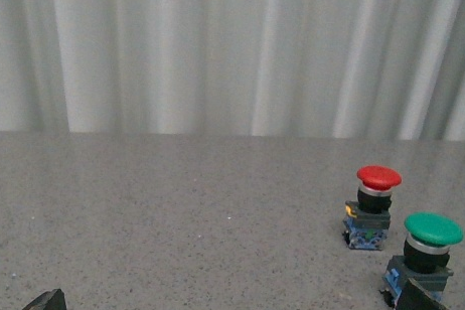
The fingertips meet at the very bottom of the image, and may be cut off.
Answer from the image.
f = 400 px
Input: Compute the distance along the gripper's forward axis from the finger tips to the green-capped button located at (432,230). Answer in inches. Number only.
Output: 6.3
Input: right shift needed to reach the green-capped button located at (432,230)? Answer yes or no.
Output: yes
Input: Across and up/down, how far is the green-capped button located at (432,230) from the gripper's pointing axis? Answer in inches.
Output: 6.5 to the right, 3.2 down
